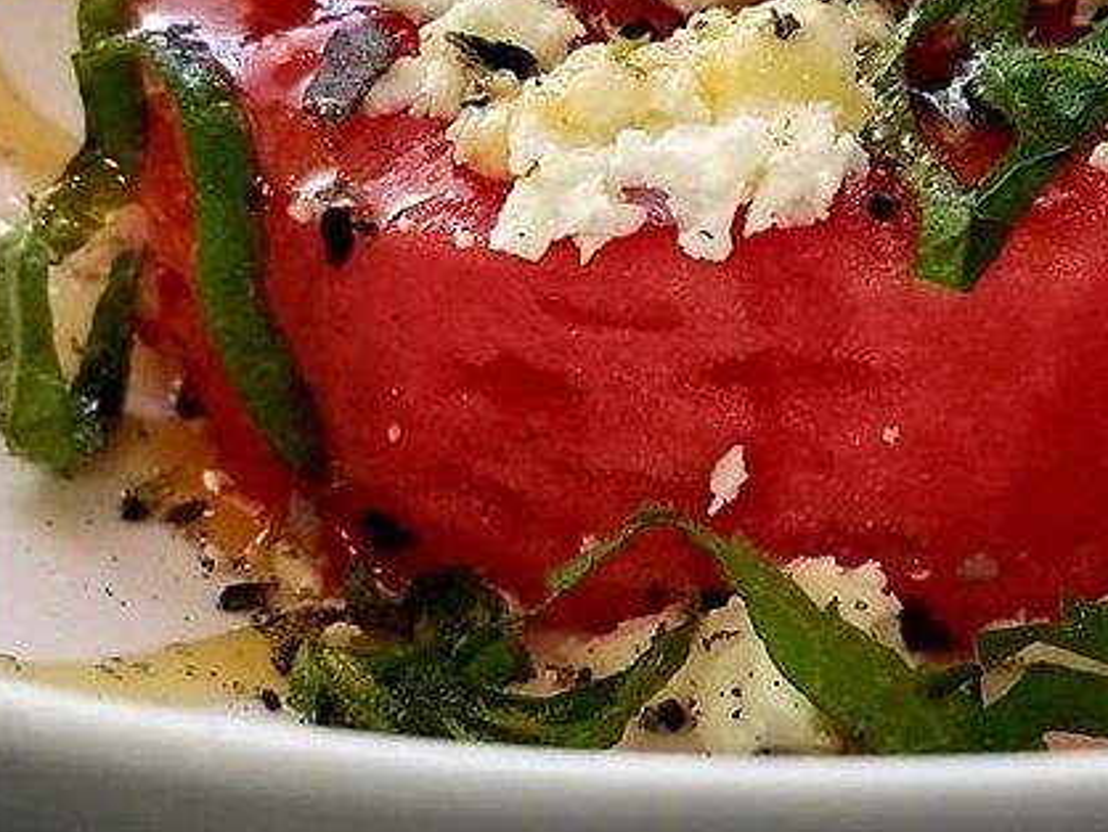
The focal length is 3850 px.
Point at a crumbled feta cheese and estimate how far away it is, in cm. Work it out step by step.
Location: (687, 131)
Edge pixels: (465, 162), (878, 35)
Apparent size = √((878 - 465)² + (162 - 35)²) = 432 px
Physical size ≈ 2.9 cm
Depth = focal length × physical size / apparent size = 3850 × 2.9 / 432 = 25.8 cm
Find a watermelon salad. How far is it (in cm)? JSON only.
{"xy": [788, 210], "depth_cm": 25.8}
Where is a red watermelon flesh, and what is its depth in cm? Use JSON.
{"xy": [788, 319], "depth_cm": 26.3}
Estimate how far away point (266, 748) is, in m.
0.204
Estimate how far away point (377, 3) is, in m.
0.280
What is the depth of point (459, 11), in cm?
27.1
